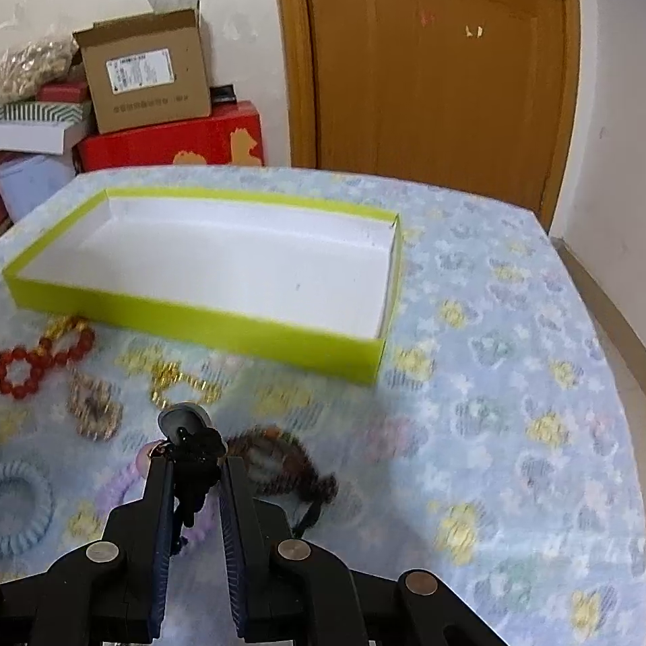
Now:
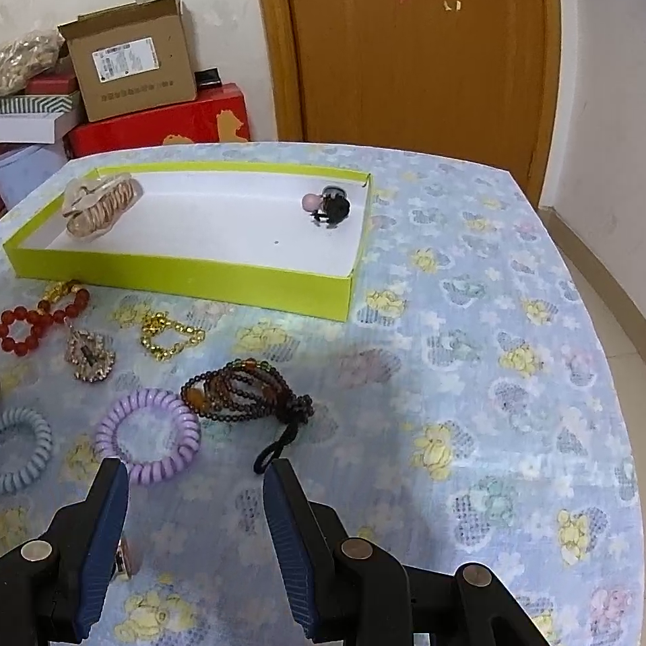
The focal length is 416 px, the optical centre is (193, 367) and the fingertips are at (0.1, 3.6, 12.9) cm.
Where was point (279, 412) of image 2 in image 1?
[301, 489]
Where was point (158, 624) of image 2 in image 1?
out of view
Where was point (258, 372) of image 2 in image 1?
[279, 442]
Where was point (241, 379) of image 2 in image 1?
[261, 449]
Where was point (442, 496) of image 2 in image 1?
[463, 581]
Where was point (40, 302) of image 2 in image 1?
[41, 339]
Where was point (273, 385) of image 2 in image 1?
[295, 458]
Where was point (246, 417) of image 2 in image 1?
[266, 493]
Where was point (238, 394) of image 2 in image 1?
[258, 466]
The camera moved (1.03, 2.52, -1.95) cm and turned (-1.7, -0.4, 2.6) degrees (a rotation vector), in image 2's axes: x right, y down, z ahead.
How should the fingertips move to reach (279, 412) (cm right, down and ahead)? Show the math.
Match in image 1: (301, 489)
Lens distortion: too large to triangulate
Depth ≈ 19.5 cm
Right of the camera = (x - centre x) * depth / focal length = (279 - 193) * 19.5 / 416 = 4.0 cm
Down from the camera = (y - centre y) * depth / focal length = (412 - 367) * 19.5 / 416 = 2.1 cm
From the fingertips = (right, down, depth) - fingertips = (4.0, 2.1, 19.5) - (0.1, 3.6, 12.9) = (3.9, -1.5, 6.6) cm
Between the fingers? no
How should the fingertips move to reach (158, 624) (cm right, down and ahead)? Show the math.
Match in image 1: out of view, so can't triangulate
Depth ≈ 14.4 cm
Right of the camera ≈ -1.4 cm
Down from the camera ≈ 10.4 cm
From the fingertips = (right, down, depth) - fingertips = (-1.4, 10.4, 14.4) - (0.1, 3.6, 12.9) = (-1.5, 6.8, 1.5) cm
Between the fingers? no
